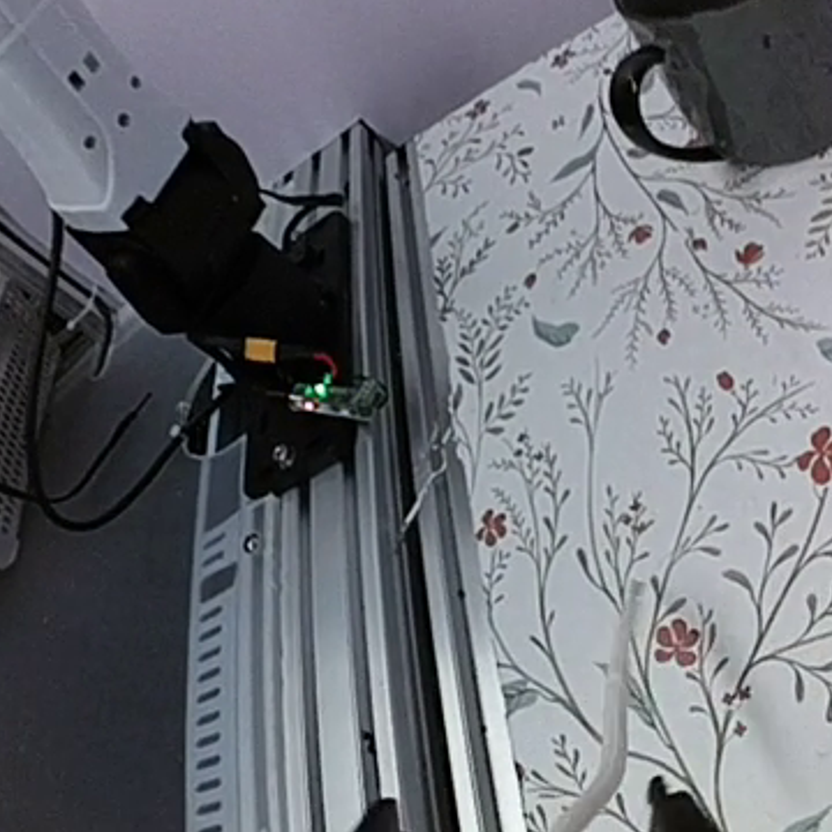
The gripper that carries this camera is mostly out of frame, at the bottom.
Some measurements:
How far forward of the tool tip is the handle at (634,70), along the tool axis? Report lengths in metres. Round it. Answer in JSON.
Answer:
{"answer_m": 0.24}
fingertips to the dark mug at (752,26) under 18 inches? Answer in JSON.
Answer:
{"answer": true}
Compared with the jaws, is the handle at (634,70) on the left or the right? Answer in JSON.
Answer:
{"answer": "right"}
